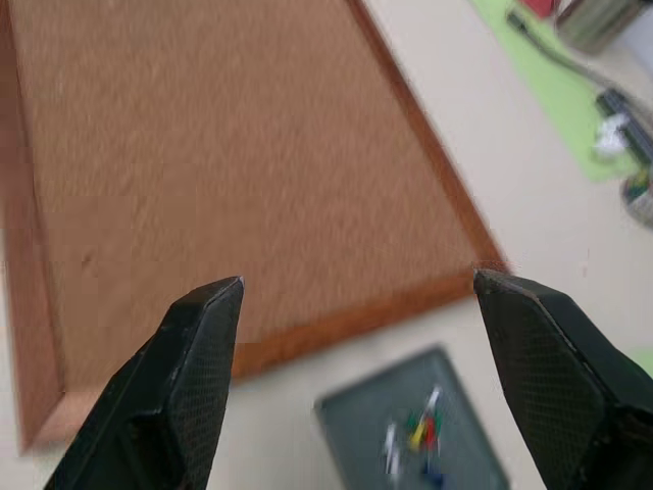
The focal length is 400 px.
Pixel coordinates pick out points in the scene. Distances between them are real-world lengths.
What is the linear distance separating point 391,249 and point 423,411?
104 millimetres

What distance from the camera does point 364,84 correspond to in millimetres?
338

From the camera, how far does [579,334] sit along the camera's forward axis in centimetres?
6.8

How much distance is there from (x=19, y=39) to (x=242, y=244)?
0.647ft

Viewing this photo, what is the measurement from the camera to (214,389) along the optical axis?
80 mm

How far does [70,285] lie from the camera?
8.04 inches

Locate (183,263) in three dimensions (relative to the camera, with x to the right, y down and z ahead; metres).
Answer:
(-0.078, 0.010, 0.227)

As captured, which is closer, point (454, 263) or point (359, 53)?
point (454, 263)

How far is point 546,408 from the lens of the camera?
0.072 m

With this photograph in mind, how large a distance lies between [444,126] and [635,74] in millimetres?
340

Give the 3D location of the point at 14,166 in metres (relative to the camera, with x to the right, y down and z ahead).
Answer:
(-0.170, -0.044, 0.221)

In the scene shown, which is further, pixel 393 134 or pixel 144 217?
pixel 393 134

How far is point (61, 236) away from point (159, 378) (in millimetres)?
189

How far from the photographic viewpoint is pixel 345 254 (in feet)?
0.865

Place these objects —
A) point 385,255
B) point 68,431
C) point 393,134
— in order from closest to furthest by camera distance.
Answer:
point 68,431
point 385,255
point 393,134

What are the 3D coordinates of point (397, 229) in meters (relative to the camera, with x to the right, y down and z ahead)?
(0.053, -0.012, 0.286)

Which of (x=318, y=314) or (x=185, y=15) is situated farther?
(x=185, y=15)

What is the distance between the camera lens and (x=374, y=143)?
314 millimetres

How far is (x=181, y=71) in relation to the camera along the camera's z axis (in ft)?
0.931

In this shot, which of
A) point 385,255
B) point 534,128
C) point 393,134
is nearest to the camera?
point 385,255

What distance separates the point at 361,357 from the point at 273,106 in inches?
7.39

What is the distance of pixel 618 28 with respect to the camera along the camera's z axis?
443 millimetres

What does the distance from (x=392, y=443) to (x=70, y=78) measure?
0.981 ft
